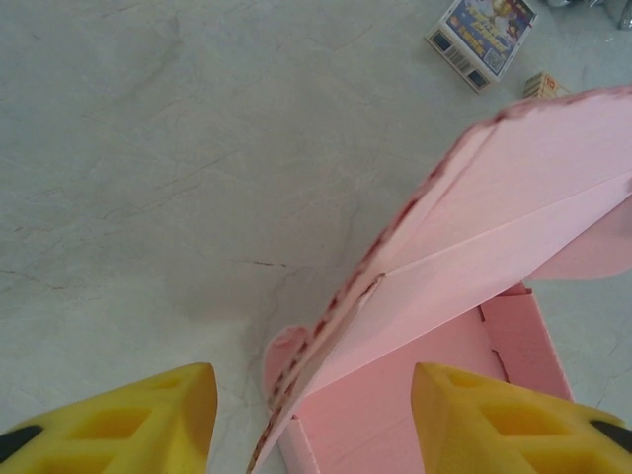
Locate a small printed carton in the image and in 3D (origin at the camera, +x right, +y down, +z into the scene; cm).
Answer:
[482, 39], at (12.1, -14.0, 27.0)

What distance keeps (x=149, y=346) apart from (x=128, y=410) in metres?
0.11

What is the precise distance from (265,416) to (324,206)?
0.370 feet

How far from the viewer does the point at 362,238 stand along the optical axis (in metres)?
0.23

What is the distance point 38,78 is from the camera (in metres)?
0.17

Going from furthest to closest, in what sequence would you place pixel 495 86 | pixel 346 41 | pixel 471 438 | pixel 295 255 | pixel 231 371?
pixel 495 86 > pixel 346 41 > pixel 295 255 > pixel 231 371 > pixel 471 438

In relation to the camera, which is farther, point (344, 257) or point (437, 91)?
point (437, 91)

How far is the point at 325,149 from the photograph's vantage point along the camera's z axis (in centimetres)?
22.6

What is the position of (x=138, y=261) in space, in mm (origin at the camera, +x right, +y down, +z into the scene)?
(-79, 11, 178)

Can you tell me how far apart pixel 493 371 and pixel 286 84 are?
0.711 feet

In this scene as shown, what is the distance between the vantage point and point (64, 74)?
0.18 metres

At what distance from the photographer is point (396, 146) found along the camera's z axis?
24.7cm

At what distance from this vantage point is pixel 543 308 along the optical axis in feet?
0.89

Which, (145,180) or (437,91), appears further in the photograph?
(437,91)

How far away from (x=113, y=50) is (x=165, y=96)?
0.03m

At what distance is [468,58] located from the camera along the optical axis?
26.7cm

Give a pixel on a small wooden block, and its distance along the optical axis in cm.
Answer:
(546, 86), 29.5 cm

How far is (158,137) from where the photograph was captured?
19.1 centimetres

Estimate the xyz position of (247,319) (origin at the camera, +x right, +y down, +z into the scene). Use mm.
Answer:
(-31, 40, 192)
